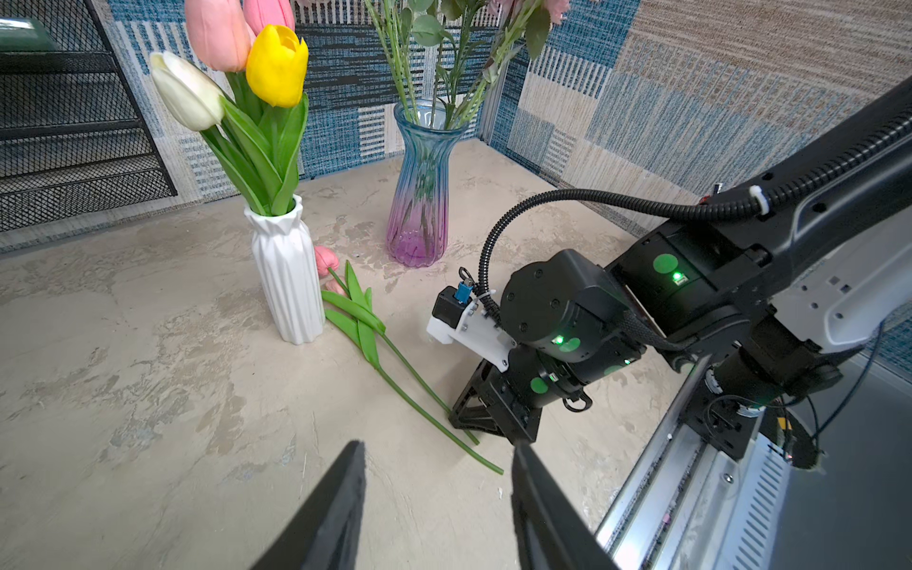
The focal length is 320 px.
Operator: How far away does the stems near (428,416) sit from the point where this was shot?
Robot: 370mm
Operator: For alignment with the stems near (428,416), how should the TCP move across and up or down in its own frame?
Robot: left: 15mm / down: 215mm
